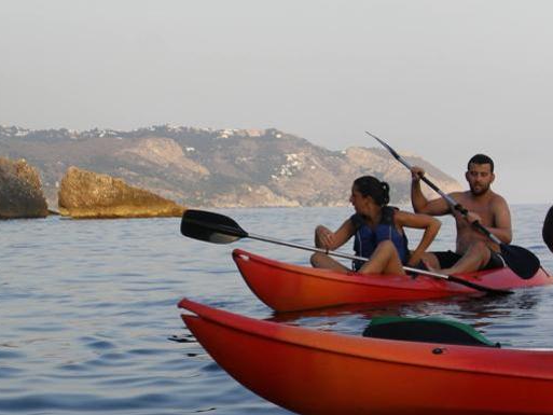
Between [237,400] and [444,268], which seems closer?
[237,400]

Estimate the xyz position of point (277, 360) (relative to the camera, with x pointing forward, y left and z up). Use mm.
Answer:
(4372, -5, -672)

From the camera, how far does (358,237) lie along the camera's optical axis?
9209 mm

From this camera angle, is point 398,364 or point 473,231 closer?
point 398,364

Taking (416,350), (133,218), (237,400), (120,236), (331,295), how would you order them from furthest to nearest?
(133,218)
(120,236)
(331,295)
(237,400)
(416,350)

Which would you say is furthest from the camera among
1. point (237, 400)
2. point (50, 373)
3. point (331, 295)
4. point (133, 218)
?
point (133, 218)

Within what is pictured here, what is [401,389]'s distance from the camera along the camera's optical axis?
425 centimetres

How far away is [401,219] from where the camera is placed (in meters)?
9.12

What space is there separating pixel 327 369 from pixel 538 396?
2.90 feet

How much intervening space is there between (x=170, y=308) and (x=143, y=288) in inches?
98.4

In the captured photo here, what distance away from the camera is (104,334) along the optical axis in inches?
312

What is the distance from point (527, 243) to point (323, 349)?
70.0 feet

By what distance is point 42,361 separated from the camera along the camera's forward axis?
6592 millimetres

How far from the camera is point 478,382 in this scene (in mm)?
4155

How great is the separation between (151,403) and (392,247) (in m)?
4.20

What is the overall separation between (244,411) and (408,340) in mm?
912

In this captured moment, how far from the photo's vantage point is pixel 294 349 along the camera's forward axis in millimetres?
4311

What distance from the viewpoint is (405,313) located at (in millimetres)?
8645

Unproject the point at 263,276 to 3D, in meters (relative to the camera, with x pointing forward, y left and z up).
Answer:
(9.01, 0.12, -0.62)

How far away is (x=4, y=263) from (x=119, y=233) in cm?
1480

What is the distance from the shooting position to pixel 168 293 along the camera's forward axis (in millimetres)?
11582

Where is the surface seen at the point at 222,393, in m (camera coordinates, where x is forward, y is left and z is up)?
(5.37, 0.29, -1.01)
